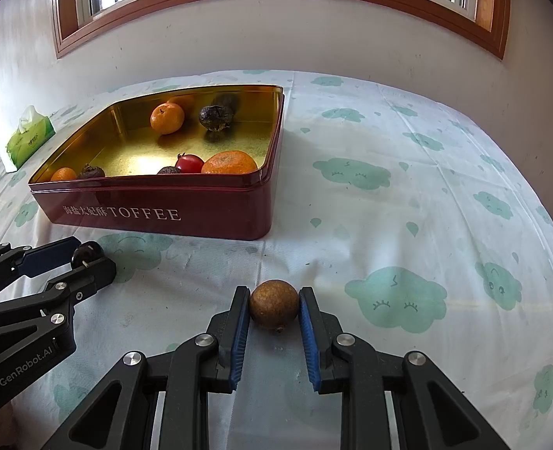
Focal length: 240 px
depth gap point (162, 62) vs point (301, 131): 29 centimetres
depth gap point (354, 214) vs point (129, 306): 5 centimetres
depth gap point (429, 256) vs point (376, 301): 2 centimetres
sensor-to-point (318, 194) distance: 19 centimetres
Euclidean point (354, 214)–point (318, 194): 3 centimetres
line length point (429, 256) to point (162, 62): 79 centimetres
